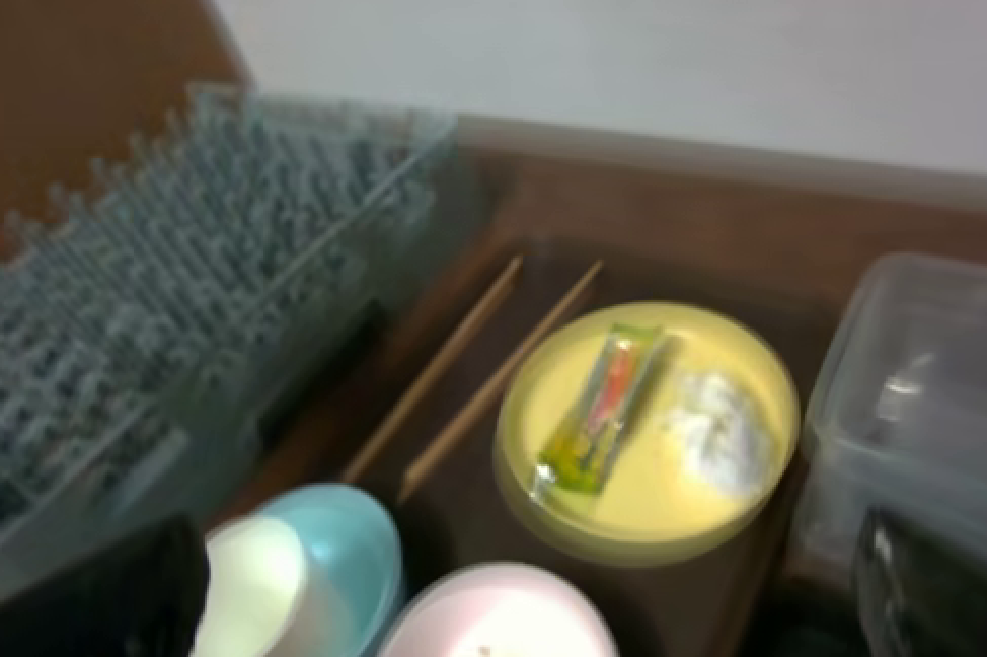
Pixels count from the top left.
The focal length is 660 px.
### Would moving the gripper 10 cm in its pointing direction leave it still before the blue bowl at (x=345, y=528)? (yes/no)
Yes

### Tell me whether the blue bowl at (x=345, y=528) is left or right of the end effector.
left

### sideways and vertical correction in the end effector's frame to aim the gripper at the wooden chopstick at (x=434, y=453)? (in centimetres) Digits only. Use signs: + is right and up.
(-6.0, -20.1)

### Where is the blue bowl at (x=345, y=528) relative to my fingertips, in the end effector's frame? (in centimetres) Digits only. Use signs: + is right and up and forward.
(-10.5, -20.4, 23.6)

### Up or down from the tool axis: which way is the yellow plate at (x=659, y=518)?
down

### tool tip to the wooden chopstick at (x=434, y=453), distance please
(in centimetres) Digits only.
37.4

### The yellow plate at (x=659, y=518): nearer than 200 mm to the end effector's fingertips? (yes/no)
No

